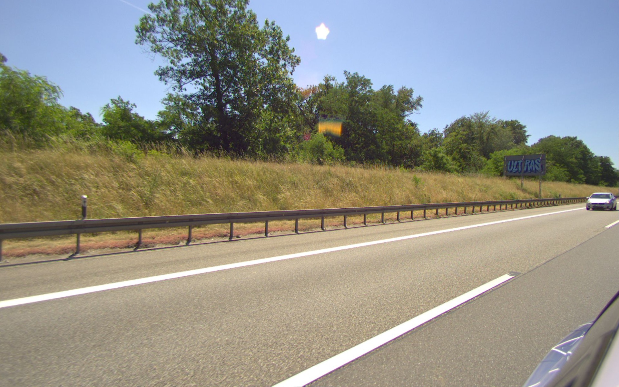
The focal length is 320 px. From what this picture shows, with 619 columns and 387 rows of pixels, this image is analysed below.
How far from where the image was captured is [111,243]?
8233mm

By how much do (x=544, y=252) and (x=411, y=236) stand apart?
386 cm

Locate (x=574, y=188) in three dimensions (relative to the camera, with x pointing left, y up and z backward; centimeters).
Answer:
(-4625, 18, -5492)

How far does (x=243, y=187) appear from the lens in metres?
14.6

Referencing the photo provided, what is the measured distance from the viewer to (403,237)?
10638 millimetres

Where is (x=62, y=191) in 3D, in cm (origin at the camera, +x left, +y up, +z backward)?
(757, -5, -998)

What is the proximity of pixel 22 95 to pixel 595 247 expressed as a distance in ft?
68.7

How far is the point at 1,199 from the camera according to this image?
28.7ft

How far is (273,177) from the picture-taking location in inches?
643

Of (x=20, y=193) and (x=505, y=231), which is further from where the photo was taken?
(x=505, y=231)

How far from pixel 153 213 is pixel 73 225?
3.14 metres

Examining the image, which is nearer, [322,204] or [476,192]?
[322,204]

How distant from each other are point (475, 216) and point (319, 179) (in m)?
9.15

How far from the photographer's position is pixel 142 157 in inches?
517

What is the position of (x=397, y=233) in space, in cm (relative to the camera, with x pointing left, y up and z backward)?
(-326, -146, -1126)

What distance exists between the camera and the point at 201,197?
12.7 meters

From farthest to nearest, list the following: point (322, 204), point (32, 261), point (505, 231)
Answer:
1. point (322, 204)
2. point (505, 231)
3. point (32, 261)

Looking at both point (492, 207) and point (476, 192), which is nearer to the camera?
point (492, 207)

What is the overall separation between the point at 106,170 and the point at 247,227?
18.1 feet

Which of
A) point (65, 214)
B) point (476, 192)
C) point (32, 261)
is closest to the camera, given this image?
point (32, 261)

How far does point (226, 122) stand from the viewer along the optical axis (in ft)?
87.6

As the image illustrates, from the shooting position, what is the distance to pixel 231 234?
1018 centimetres

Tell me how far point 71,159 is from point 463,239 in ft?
43.9
